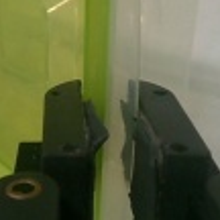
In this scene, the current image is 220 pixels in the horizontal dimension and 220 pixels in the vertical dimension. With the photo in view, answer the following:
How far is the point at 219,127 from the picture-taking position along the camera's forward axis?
0.160 metres

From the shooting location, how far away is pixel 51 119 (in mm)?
88

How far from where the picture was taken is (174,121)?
0.289 feet

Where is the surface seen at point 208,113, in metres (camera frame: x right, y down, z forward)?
(0.035, 0.001, 0.165)

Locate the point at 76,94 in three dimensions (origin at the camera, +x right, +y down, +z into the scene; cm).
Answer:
(-0.8, -0.3, 9.9)

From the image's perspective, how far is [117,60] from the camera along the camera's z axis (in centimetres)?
9.2

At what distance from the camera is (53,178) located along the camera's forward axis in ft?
0.247

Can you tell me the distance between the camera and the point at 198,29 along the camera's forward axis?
18.2 cm

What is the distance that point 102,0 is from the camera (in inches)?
3.45

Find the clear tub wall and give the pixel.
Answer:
(155, 2)

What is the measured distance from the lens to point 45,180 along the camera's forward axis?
0.234ft
